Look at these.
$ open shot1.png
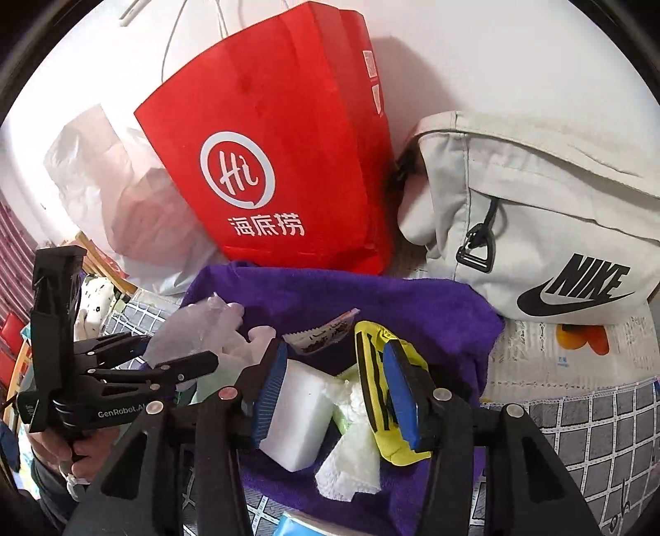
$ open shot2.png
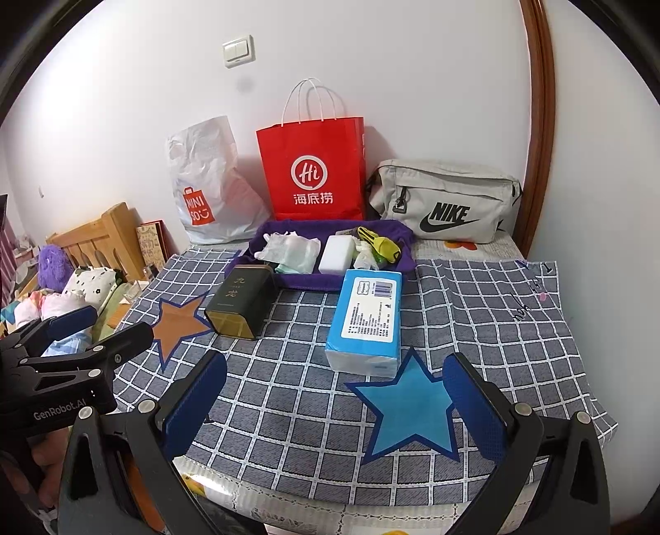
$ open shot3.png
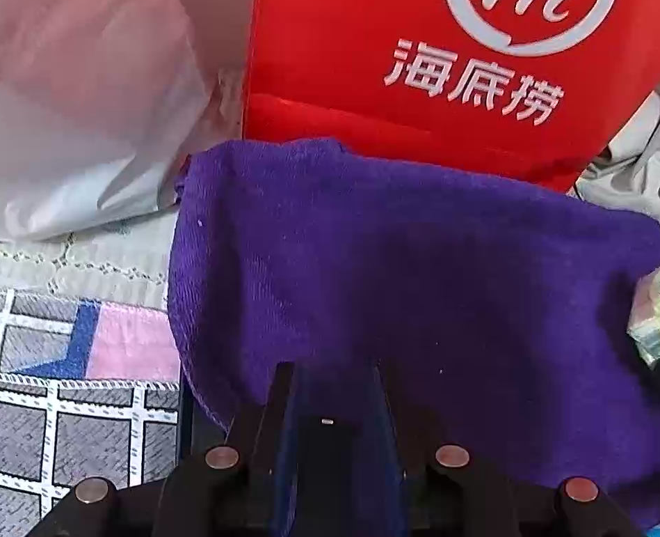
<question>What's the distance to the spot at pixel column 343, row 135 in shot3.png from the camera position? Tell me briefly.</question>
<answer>Roughly 22 centimeters.</answer>
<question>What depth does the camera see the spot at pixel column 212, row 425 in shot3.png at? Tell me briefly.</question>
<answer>Close to 14 centimeters.</answer>
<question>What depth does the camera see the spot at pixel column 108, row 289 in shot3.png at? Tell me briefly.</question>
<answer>Roughly 19 centimeters.</answer>
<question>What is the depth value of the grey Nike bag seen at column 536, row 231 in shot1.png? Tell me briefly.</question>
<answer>About 14 centimeters.</answer>
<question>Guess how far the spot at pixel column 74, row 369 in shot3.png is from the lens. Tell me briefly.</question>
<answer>17 centimeters.</answer>
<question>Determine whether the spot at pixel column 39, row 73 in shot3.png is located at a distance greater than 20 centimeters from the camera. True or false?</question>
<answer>False</answer>
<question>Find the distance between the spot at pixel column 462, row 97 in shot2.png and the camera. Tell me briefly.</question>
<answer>Maybe 46 centimeters.</answer>
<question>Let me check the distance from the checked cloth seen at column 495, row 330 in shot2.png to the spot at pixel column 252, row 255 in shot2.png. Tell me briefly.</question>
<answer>Straight line: 49 centimeters.</answer>
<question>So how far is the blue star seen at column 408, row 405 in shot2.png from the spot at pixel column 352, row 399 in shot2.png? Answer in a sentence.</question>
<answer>It comes to 7 centimeters.</answer>
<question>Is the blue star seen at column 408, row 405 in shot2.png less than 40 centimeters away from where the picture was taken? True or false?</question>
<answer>True</answer>
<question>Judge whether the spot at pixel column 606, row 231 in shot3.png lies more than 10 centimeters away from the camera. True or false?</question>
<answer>True</answer>
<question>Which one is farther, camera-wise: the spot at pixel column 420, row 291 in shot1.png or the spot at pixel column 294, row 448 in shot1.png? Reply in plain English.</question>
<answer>The spot at pixel column 420, row 291 in shot1.png, I'd say.</answer>
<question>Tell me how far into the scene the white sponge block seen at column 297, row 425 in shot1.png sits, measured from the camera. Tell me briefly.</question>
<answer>Somewhere near 16 centimeters.</answer>
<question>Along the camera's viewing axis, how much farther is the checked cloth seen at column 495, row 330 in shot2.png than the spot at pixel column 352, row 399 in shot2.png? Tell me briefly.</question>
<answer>Around 5 centimeters, I think.</answer>
